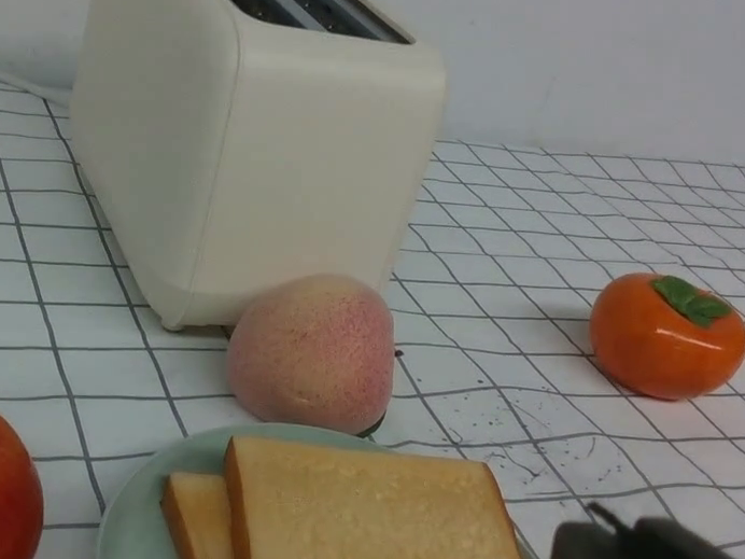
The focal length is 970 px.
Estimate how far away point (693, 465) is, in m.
0.533
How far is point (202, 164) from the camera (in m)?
0.436
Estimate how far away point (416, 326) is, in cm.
57.9
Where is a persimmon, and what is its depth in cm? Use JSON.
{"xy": [670, 339], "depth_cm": 54.9}
